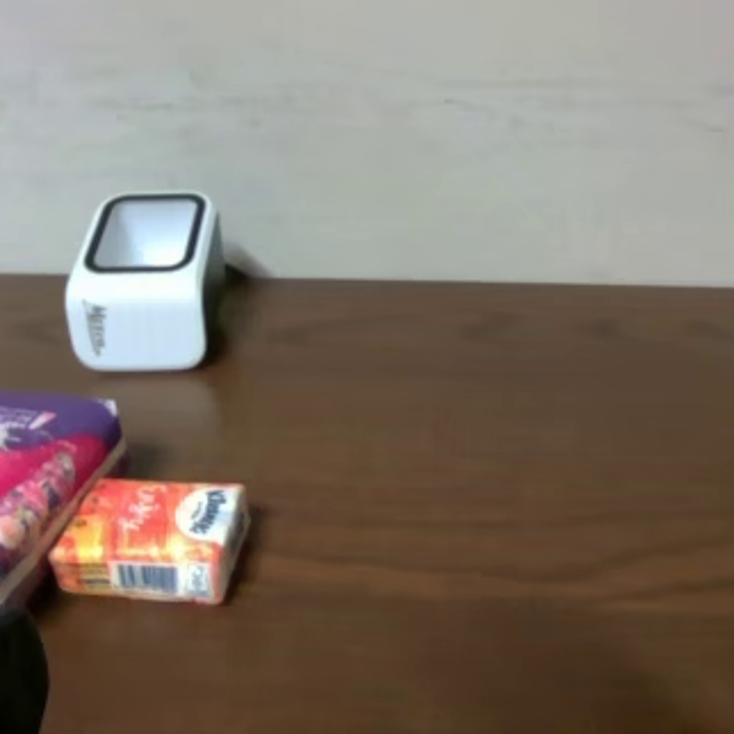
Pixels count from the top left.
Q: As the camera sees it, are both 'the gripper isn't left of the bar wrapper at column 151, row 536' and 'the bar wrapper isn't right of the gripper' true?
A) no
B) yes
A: B
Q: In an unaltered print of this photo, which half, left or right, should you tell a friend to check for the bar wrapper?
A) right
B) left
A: B
